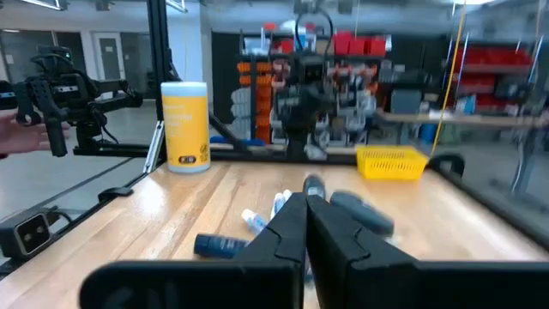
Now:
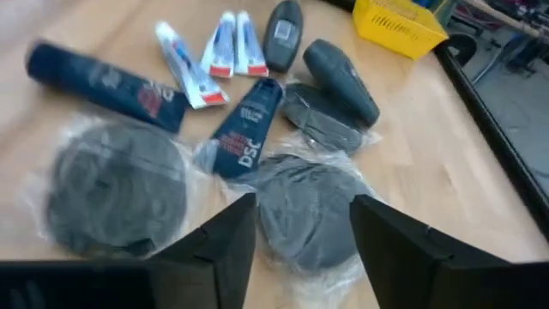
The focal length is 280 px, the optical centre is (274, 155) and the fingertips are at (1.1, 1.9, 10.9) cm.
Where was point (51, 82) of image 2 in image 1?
[203, 253]
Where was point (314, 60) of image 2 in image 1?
[336, 203]
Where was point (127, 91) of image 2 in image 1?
[237, 249]
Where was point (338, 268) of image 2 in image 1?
out of view
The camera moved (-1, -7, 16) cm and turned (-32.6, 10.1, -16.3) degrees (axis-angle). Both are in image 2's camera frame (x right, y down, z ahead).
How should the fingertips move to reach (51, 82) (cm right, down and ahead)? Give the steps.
Same point in image 1: (203, 253)
Lens distortion: small
Corrected for the turn = (203, 253) rotated by (32.6, -10.1, 16.3) degrees = (145, 58)
Disparity in x = 145 - 51 = 94 px
Pixels from centre = 145 - 274 = -129 px
Depth = (focal length × move right - pixels from centre × move ahead) / disparity = (280 × (-1) - (-129) × 16) / 94 = (-280 - (-2064)) / 94 = 1784 / 94 = 19.0 cm
Right of the camera ≈ -15.4 cm
Down from the camera ≈ -5.0 cm
Offset = (right, down, depth) - fingertips = (-15.4, -5.0, 19.0) - (1.1, 1.9, 10.9) = (-16.5, -6.9, 8.1) cm
Is that point where the fingertips would close? no
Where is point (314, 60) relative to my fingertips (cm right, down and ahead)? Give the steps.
Same point in image 1: (336, 203)
Lens distortion: small
Corrected for the turn = (336, 203) rotated by (32.6, -10.1, 16.3) degrees = (294, 49)
Disparity in x = 294 - 314 = -20 px
Pixels from centre = 294 - 274 = 20 px
Depth = (focal length × move right - pixels from centre × move ahead) / disparity = (280 × (-1) - 20 × 16) / (-20) = (-280 - 320) / (-20) = -600 / (-20) = 30.0 cm
Right of the camera = (x - centre x) × depth / focal length = (314 - 274) × 30.0 / 280 = 4.3 cm
Down from the camera = (y - centre y) × depth / focal length = (60 - 155) × 30.0 / 280 = -10.2 cm
Offset = (right, down, depth) - fingertips = (4.3, -10.2, 30.0) - (1.1, 1.9, 10.9) = (3.2, -12.1, 19.1) cm
Is that point where the fingertips would close? no
